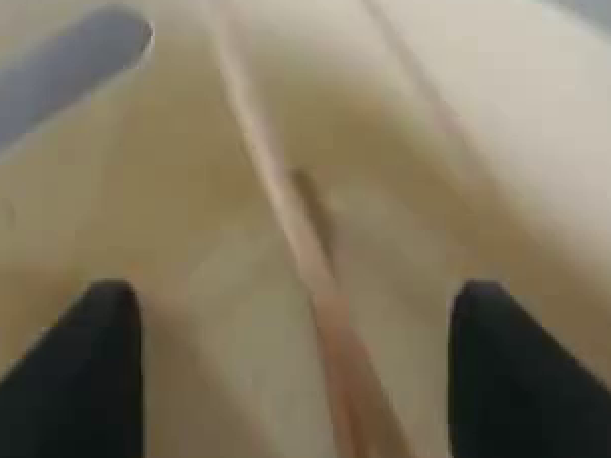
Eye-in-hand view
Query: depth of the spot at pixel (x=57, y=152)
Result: around 30.9 cm
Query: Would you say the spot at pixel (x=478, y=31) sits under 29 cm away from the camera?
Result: yes
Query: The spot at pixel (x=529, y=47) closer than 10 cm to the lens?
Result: no
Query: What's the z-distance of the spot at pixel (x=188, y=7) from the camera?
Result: around 29.9 cm
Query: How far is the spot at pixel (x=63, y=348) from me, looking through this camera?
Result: around 10.0 cm
